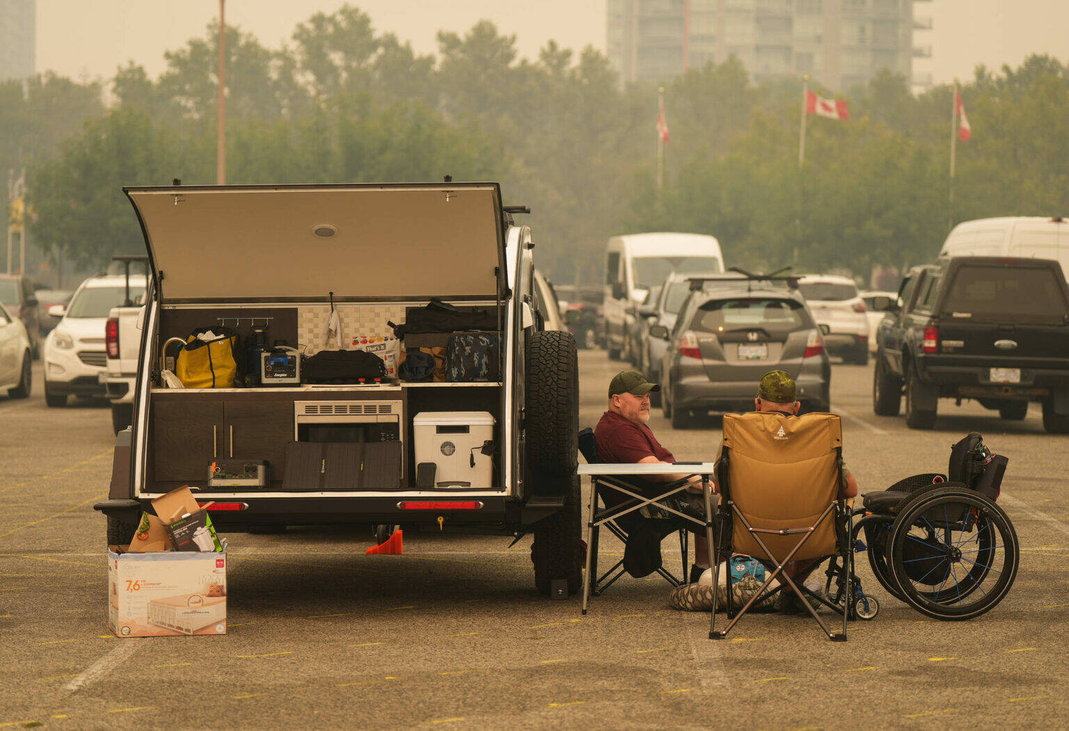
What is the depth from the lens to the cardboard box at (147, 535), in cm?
1337.2
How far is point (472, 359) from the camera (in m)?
14.684
